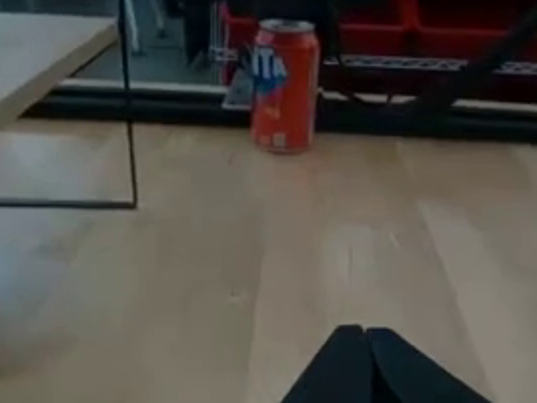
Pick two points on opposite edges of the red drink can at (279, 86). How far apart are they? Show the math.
True size ≈ 6.1 cm
Edges: (253, 86), (315, 86)
Size in pixels = 315 - 253 = 62 px
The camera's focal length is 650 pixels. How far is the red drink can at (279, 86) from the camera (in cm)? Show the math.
Distance from the camera = focal length × true size / size in pixels = 650 × 6.1 / 62 = 64.0 cm
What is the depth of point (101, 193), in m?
0.561
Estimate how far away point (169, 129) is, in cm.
72.5
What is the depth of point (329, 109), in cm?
75.3
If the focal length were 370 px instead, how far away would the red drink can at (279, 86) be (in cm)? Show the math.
Distance from the camera = focal length × true size / size in pixels = 370 × 6.1 / 62 = 36.4 cm
